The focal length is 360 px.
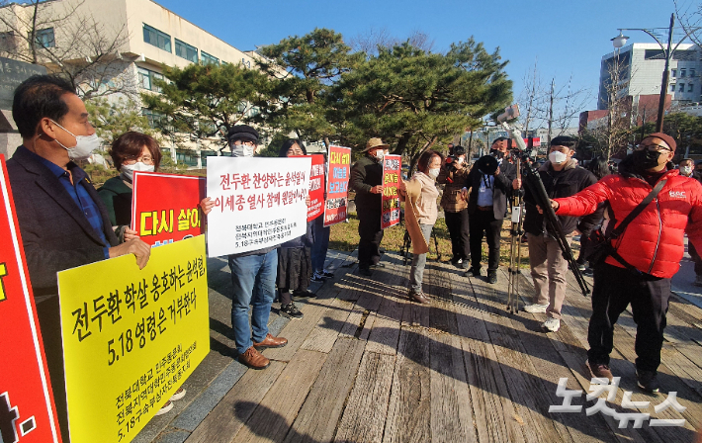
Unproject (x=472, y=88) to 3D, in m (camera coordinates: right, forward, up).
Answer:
(3.27, 9.84, 3.59)

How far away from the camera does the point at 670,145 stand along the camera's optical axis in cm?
252

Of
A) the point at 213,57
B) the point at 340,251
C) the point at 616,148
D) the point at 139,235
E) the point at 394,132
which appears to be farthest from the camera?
the point at 213,57

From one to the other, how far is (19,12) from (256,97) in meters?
11.0

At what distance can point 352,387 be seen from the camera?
8.57 ft

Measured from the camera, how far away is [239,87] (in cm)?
1579

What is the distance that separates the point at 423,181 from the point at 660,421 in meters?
2.76

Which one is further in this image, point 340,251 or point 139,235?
point 340,251

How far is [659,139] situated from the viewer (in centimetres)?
250

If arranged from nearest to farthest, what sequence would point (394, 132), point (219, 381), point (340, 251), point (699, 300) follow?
1. point (219, 381)
2. point (699, 300)
3. point (340, 251)
4. point (394, 132)

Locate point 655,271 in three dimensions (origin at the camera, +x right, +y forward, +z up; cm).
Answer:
(211, 253, -35)

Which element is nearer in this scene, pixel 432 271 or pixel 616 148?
pixel 432 271

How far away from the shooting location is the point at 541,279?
3961mm

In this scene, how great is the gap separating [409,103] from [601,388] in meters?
9.17

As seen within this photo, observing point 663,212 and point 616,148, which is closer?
point 663,212

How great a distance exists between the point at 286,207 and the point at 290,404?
1.49 meters

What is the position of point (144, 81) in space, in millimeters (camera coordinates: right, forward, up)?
(-16805, 29703, 11405)

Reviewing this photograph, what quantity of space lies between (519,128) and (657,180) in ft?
3.25

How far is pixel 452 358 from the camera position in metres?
3.04

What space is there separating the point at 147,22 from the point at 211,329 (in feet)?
113

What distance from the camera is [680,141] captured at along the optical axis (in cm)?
2856

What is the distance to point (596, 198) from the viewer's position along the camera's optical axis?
271cm

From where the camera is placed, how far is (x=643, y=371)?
2.68 metres
